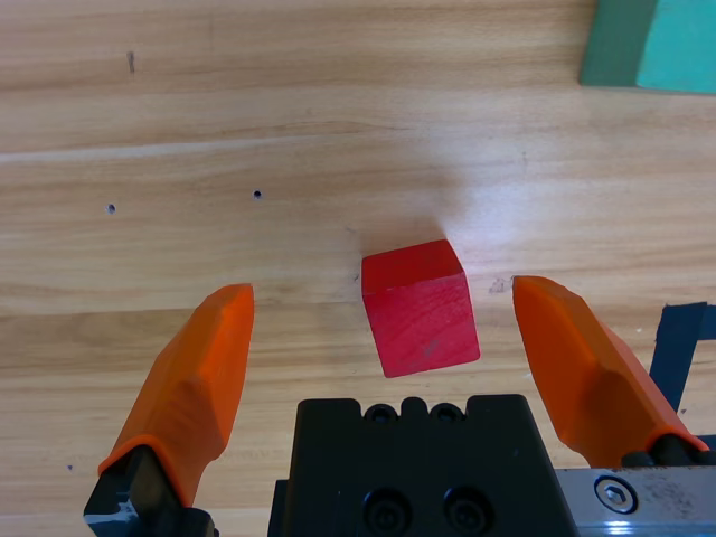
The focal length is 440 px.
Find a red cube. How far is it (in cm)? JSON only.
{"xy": [422, 308], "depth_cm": 16.7}
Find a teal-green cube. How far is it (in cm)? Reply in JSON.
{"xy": [655, 46], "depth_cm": 13.2}
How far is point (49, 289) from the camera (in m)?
0.213
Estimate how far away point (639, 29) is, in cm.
13.6
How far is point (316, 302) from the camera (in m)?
0.213
